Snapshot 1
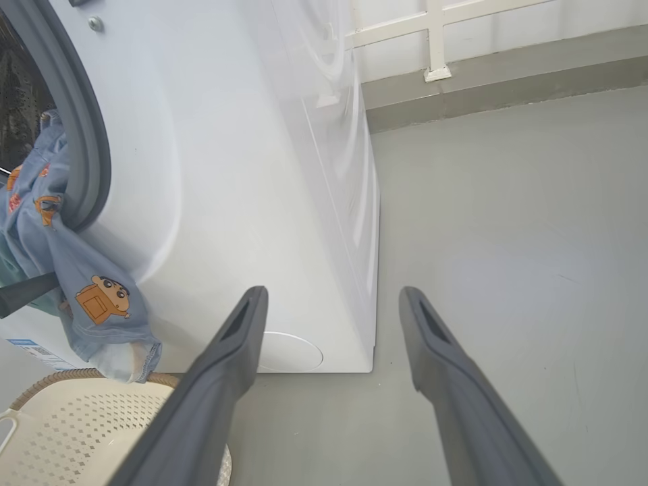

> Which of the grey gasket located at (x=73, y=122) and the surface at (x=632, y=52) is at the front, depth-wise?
Pretty sure it's the grey gasket located at (x=73, y=122).
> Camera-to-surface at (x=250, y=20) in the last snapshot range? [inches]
Depth: 6.4 inches.
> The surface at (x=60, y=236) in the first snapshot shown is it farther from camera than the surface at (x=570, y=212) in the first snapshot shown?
no
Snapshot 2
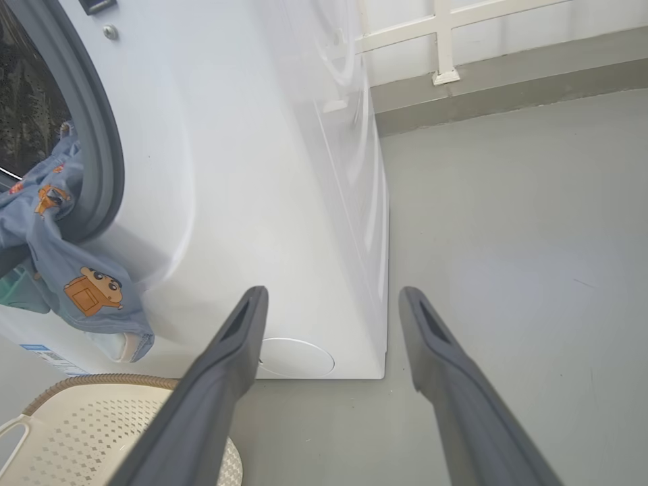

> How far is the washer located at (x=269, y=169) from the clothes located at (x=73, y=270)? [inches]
roughly 8.9 inches
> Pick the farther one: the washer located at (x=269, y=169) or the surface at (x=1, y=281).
The surface at (x=1, y=281) lies farther out.
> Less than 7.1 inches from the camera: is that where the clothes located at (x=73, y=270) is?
no
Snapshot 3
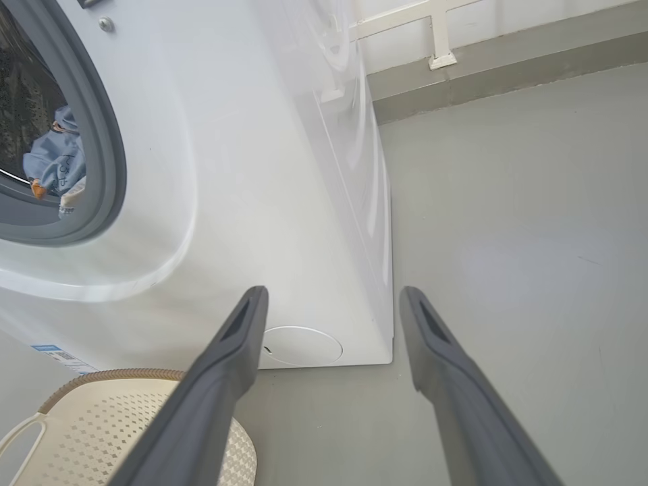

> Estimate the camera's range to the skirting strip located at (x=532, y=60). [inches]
Around 28.5 inches.
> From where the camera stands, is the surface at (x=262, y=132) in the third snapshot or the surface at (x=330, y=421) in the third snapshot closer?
The surface at (x=262, y=132) in the third snapshot is closer.
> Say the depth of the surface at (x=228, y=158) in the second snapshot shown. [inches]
The camera is 8.4 inches from the surface at (x=228, y=158) in the second snapshot shown.
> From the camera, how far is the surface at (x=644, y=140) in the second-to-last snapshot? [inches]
I'd estimate 23.3 inches.
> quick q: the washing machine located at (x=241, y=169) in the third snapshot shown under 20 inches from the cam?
yes
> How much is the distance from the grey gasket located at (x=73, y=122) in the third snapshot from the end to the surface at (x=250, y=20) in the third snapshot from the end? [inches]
Best guess: 6.3 inches.
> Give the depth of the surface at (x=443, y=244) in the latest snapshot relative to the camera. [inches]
Roughly 21.4 inches from the viewpoint.
